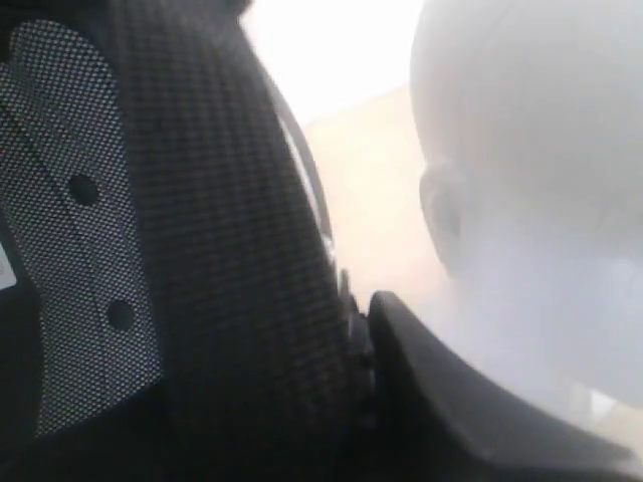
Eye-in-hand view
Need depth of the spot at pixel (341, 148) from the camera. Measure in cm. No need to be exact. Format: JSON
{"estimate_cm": 69}

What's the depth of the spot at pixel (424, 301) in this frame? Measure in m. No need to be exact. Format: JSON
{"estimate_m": 0.49}

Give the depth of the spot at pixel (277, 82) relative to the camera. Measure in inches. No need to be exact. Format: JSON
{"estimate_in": 27}

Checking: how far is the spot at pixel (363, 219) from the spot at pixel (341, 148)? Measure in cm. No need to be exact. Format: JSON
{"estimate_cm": 15}

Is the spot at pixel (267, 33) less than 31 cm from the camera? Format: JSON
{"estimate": false}

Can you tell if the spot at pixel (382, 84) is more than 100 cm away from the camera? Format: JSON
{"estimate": false}

